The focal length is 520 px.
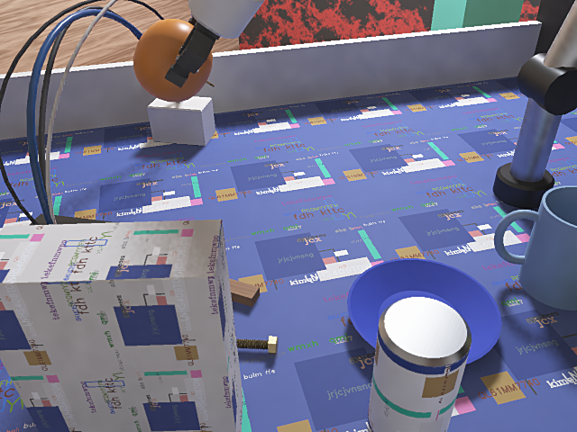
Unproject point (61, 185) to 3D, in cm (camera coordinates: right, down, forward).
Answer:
(-33.7, -4.5, 77.2)

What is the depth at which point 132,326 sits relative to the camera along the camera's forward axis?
32.8 cm

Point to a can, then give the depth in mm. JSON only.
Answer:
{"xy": [417, 366], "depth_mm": 354}

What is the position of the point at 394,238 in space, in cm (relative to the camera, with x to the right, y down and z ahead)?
(13.3, 2.8, 65.5)

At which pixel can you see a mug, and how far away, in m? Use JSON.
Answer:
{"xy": [547, 248], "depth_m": 0.529}

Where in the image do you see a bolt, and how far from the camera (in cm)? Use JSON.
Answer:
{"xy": [260, 345], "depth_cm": 50.7}

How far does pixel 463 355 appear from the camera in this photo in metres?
0.358

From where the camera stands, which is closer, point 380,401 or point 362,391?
point 380,401

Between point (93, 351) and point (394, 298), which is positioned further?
point (394, 298)

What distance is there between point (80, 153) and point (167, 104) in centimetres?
16.4

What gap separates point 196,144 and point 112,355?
563 millimetres

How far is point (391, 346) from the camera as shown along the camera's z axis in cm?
36.4

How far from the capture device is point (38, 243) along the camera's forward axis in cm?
33.5

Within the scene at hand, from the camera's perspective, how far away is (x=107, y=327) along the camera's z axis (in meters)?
0.328

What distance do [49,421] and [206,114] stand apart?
568 mm

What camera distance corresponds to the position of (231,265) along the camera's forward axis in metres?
0.619

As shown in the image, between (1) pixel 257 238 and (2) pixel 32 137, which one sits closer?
(2) pixel 32 137

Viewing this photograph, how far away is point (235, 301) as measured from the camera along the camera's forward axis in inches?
22.39

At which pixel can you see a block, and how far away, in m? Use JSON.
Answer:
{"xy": [243, 292], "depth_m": 0.562}

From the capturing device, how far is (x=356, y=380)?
1.587ft

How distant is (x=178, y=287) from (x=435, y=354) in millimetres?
180
